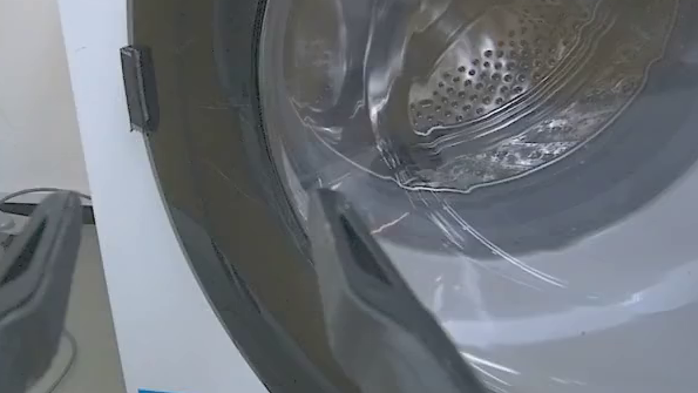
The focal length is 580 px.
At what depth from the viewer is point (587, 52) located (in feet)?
1.475

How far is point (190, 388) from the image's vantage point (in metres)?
0.564

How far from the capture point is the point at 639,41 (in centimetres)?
44.2

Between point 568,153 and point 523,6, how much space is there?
119mm

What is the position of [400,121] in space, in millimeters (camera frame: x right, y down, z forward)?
(38, -59, 472)

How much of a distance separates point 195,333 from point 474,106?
313 millimetres

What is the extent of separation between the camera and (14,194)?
3.463ft

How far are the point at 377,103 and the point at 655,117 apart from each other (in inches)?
7.60

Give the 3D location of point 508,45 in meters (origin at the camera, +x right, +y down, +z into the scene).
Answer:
(0.111, -0.109, 0.446)

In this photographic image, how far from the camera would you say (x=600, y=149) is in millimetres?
478

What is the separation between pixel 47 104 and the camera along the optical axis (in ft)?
3.192

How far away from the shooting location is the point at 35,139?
1.006 meters

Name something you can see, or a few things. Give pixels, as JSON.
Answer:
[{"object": "door", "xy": [211, 154]}]

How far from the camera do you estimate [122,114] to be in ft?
1.352

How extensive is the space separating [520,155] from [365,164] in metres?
0.117
